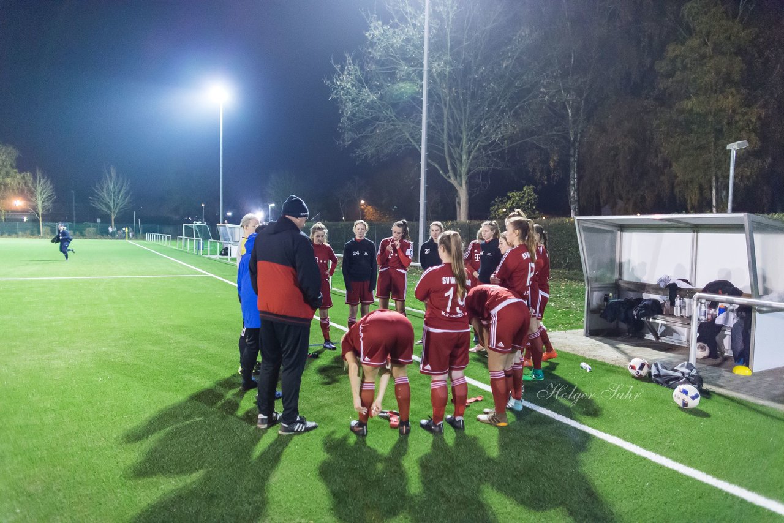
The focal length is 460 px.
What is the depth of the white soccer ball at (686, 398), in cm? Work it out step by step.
Edges: (672, 396), (700, 396)
Real size ≈ 29.8 cm
Apparent size = 700 − 672 = 28 px
Distance = focal length × real size ÷ apparent size = 460 × 29.8 ÷ 28 = 489.6 cm
